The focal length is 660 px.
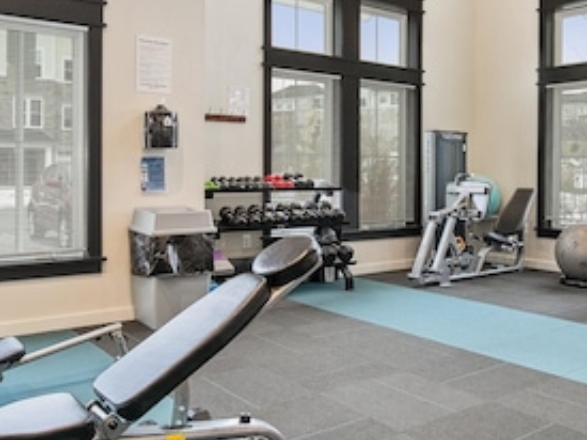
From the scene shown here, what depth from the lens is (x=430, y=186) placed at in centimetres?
705

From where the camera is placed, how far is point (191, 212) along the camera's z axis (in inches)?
188

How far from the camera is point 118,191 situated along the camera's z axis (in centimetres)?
493

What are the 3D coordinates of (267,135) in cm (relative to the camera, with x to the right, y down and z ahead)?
(-22, -81, 630)

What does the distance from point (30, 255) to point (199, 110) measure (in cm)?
159

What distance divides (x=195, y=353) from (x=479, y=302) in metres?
4.08

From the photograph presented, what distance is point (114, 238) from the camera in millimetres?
4940

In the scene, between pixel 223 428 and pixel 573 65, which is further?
pixel 573 65

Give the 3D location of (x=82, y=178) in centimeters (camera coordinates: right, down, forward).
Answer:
(-147, -31, 483)

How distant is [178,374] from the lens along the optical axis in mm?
1920

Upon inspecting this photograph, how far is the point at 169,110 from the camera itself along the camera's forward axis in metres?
5.02

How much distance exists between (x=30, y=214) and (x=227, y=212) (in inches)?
63.7

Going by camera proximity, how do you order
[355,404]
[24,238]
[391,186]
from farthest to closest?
[391,186] → [24,238] → [355,404]

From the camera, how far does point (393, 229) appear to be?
288 inches

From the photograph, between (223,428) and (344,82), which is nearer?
(223,428)

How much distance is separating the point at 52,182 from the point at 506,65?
5.20 meters

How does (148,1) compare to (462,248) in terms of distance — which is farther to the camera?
(462,248)

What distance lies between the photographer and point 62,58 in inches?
186

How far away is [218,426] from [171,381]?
333 mm

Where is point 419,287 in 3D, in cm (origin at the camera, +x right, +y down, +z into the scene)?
(121, 63, 627)

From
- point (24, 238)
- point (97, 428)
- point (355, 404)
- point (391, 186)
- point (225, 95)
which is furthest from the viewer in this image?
point (391, 186)

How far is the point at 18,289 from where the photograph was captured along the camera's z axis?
4640 mm

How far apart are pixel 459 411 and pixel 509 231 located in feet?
13.3
